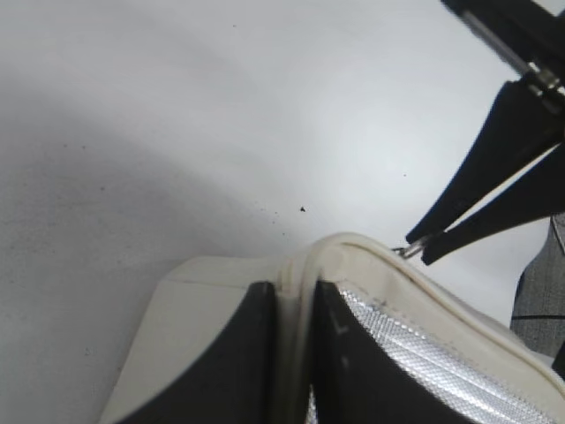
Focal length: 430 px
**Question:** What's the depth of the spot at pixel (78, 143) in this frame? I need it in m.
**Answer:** 0.243

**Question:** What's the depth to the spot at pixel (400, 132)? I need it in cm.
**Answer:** 34.0

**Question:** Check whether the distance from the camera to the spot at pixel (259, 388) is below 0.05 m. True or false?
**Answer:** False.

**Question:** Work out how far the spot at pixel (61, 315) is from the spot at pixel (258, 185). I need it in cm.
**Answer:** 13.2

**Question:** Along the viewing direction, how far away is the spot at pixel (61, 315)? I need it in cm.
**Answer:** 22.6

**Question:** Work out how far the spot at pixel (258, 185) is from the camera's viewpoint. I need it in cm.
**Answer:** 28.2

